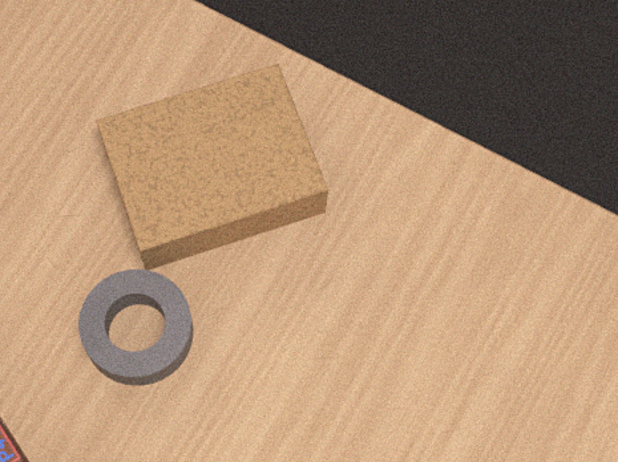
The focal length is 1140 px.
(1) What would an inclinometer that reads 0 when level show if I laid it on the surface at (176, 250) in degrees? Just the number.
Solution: 90
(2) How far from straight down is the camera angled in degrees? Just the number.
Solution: 22
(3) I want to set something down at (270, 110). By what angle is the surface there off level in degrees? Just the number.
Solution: 0
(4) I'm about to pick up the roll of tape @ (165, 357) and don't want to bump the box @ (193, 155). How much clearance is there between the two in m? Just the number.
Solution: 0.006
